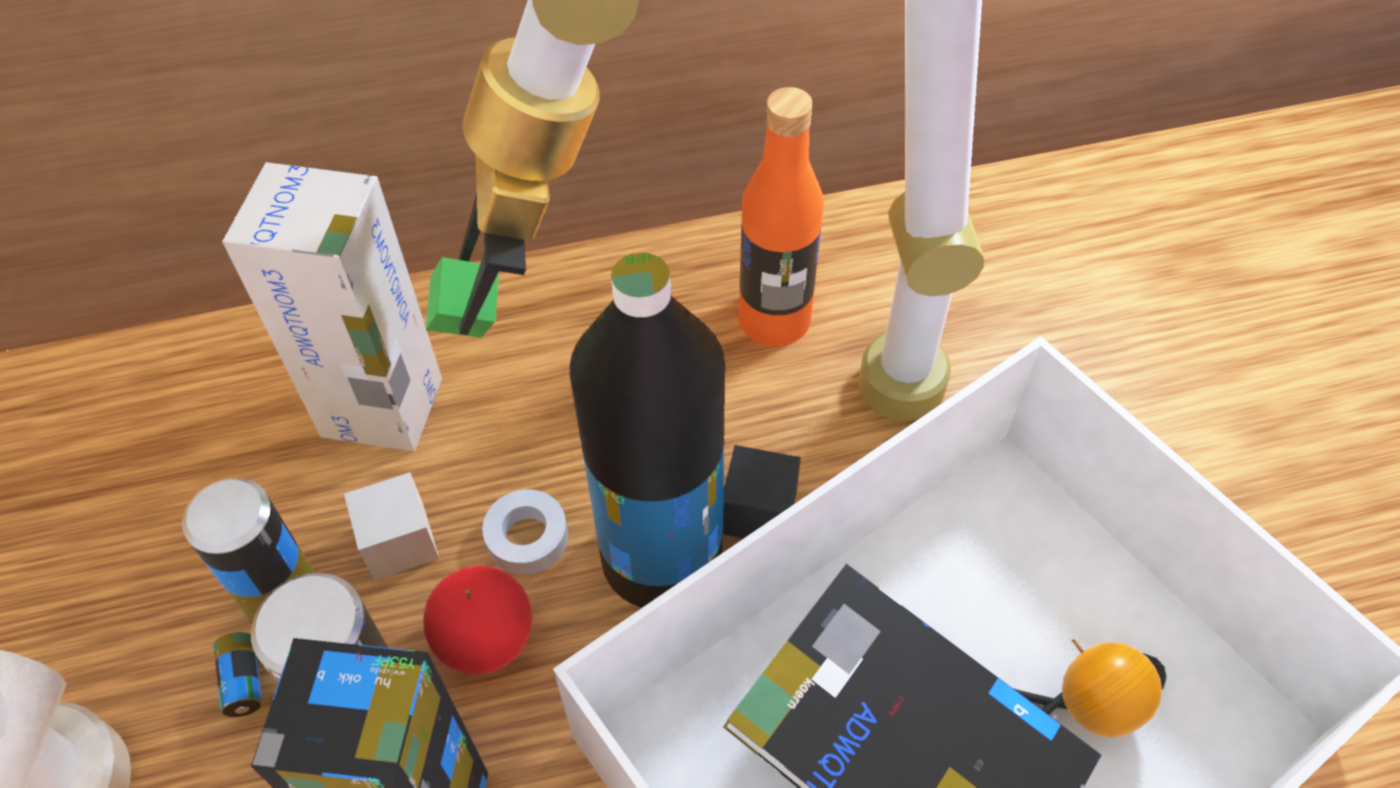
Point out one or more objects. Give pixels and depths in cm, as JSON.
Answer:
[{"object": "bottle", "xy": [781, 227], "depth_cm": 85.2}, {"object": "book", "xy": [896, 707], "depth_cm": 70.6}]

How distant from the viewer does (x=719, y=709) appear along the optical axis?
790mm

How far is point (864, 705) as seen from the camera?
0.704 meters

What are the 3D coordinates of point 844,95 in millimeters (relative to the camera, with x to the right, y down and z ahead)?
(131, -271, 1078)

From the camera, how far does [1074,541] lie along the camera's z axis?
0.859m

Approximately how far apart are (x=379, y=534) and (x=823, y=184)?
0.576 meters

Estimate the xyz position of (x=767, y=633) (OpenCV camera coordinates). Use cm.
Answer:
(4.7, 16.6, 82.1)

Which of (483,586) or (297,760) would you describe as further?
(483,586)

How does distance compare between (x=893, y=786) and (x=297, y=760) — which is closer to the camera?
(x=297, y=760)

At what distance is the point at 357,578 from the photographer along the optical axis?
851mm

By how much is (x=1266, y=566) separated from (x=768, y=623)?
0.322 m

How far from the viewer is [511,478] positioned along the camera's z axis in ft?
2.943

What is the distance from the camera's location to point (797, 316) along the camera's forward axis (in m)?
0.941

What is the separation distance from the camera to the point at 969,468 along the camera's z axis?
2.937 ft

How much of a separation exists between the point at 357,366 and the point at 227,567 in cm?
16.5

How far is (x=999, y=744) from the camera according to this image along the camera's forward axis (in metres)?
0.703

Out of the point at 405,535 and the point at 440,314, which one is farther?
the point at 405,535

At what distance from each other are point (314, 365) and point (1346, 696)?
713mm
